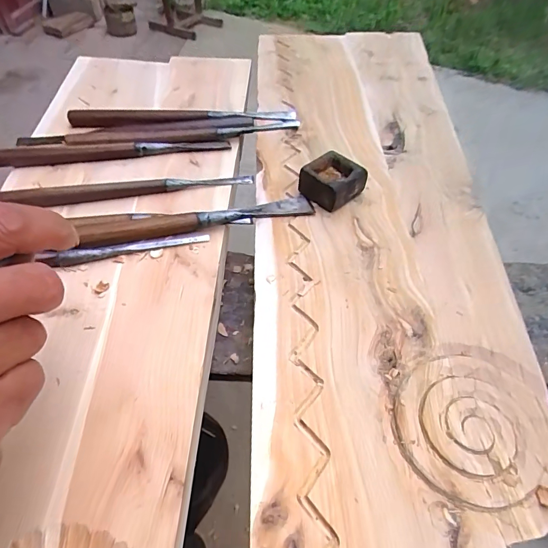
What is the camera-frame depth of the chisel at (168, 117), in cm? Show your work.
Edge pixels: (67, 118), (296, 118)
True size parallel to the image plane ≈ 26.8 cm
Size in the image = 296 - 67 = 229 px
Focal length ≈ 390 px
Depth = focal length * true size / size in the image = 390 * 26.8 / 229 = 45.6 cm
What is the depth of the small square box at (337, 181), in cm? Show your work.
Edge pixels: (305, 164), (357, 196)
True size parallel to the image plane ≈ 5.8 cm
Size in the image = sqrt((357 - 305)^2 + (196 - 164)^2) = 61 px
Depth = focal length * true size / size in the image = 390 * 5.8 / 61 = 37.1 cm
